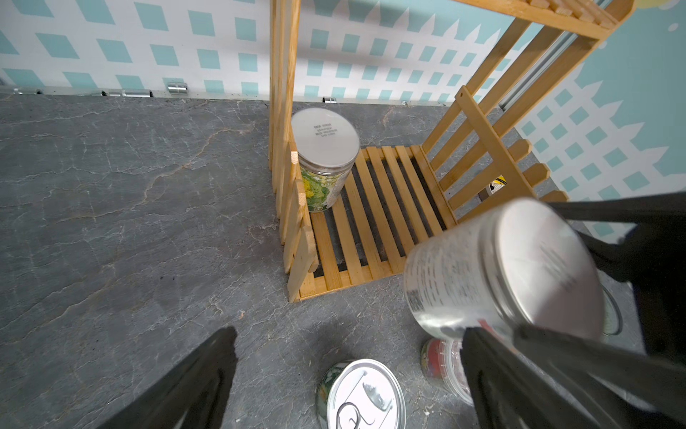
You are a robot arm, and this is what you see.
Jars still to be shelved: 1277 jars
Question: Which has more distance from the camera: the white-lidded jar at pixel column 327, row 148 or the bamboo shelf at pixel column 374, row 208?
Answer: bamboo shelf

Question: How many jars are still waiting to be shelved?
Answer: There are 1277 jars still to be shelved.

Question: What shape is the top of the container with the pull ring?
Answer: Round

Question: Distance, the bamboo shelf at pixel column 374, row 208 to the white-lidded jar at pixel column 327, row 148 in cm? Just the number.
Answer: 13.8

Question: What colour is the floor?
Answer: Dark grey

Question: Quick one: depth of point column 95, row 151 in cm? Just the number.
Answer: 31.0

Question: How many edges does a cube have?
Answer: A cube has 12 edges.

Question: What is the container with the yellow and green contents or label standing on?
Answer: The slatted wooden shelf

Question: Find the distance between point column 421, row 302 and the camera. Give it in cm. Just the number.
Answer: 18.1

